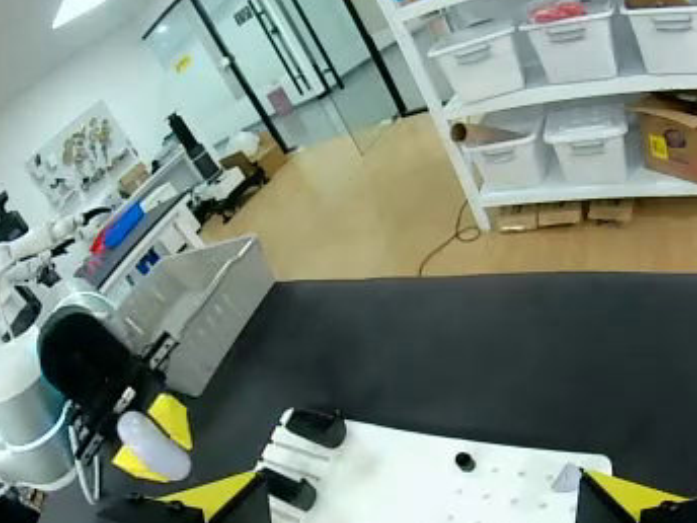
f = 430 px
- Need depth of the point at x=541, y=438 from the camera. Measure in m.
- ~0.25 m
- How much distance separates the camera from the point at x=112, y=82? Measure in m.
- ~3.90 m
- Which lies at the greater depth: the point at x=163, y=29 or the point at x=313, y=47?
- the point at x=163, y=29
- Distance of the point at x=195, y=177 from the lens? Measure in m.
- ~4.29 m
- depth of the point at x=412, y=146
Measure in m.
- ~3.00 m
